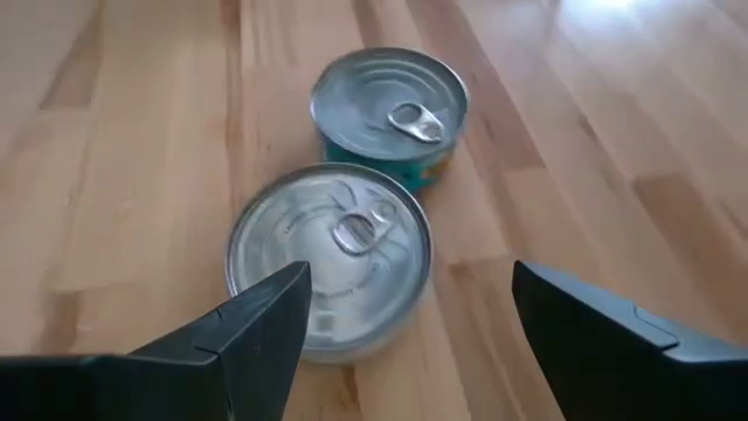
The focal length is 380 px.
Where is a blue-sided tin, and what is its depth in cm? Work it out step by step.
Position in the image: (388, 107)
Endpoints: (315, 85), (457, 137)
Apparent span = √((457 - 315)² + (137 - 85)²) = 151 px
Real span ≈ 8.1 cm
Depth = focal length · real span / apparent span = 380 · 8.1 / 151 = 20.4 cm
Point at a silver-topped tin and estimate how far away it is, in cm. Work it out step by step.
Position in the image: (336, 218)
Endpoints: (261, 192), (405, 319)
Apparent span = √((405 - 261)² + (319 - 192)²) = 192 px
Real span ≈ 8.1 cm
Depth = focal length · real span / apparent span = 380 · 8.1 / 192 = 16.0 cm
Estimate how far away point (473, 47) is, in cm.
28.2
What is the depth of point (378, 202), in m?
0.166
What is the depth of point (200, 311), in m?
0.174
